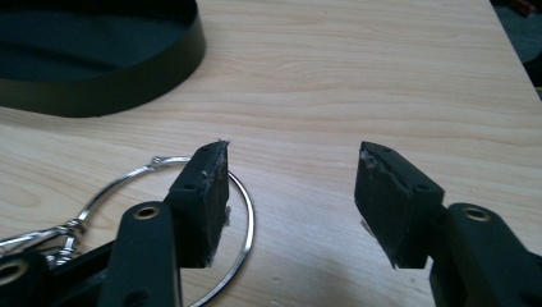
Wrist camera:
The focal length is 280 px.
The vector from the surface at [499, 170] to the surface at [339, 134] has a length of 89 millimeters.
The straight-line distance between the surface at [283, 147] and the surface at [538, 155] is 146 millimeters.
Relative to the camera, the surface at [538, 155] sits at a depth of 158 millimeters.
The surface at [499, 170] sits 152 millimeters from the camera.
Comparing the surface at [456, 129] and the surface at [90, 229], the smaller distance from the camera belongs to the surface at [90, 229].
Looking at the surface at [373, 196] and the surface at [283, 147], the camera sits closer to the surface at [373, 196].
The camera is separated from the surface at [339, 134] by 173 millimeters.
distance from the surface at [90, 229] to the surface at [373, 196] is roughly 136 millimeters
